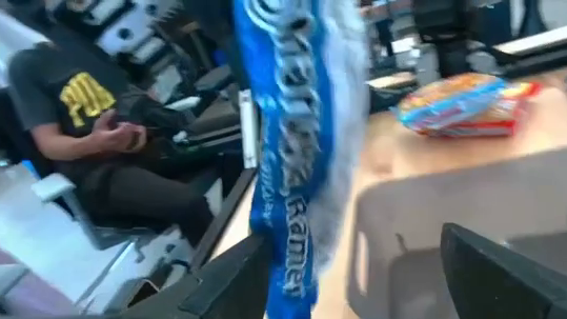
The displacement from the fingertips to the blue-edged packet at pixel (450, 100) in the end-effector frame is 15cm right, 1cm up and 34cm forward.
